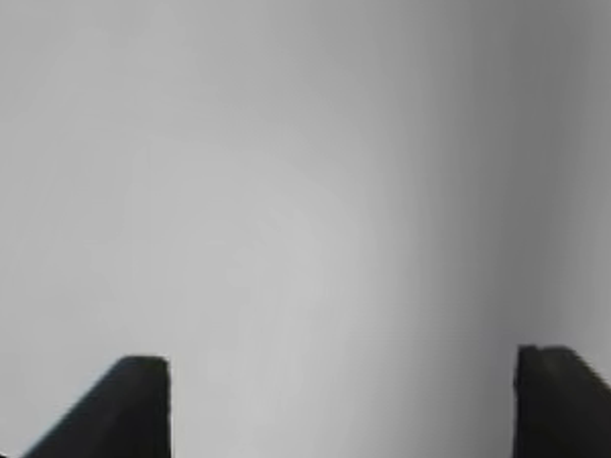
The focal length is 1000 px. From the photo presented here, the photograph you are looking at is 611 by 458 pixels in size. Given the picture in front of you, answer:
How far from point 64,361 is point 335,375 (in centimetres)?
9.2

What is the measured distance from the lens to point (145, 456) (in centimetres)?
10.8

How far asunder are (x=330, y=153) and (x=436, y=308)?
0.206 ft

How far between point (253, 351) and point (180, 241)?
4.5 cm

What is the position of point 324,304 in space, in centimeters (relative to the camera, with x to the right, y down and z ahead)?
(0.7, 2.5, 33.4)

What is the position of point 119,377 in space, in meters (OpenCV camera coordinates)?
(-0.020, 0.016, 0.110)

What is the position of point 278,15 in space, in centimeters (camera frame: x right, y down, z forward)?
(-0.9, -6.8, 31.6)

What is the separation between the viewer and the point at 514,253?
326mm

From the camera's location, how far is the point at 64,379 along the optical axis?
34.6 cm

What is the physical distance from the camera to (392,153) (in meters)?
0.323

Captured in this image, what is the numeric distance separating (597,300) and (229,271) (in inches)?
4.83

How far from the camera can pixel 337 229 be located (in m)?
0.329

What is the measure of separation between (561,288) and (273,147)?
0.105 m

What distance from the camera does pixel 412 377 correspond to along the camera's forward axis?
33.7cm

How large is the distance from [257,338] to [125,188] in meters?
0.067

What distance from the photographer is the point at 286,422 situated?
343 mm

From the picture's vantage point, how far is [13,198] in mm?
334

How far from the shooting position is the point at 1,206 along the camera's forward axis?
1.099 feet
